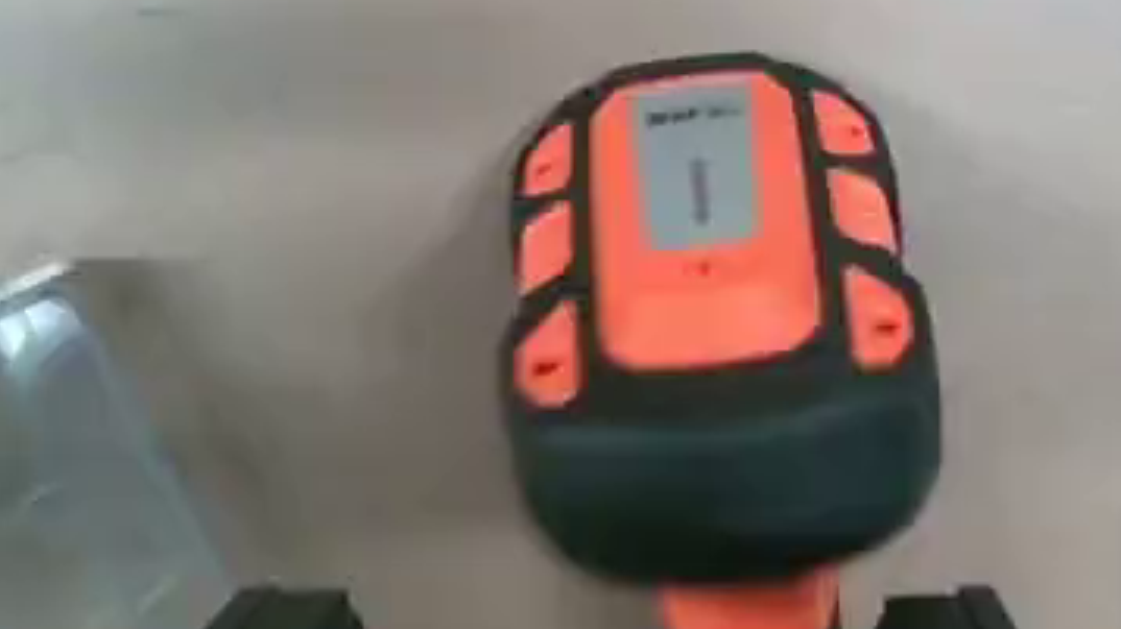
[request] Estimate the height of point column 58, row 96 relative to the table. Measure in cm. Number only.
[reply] 0.0
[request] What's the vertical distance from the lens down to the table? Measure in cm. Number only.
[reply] 24.4
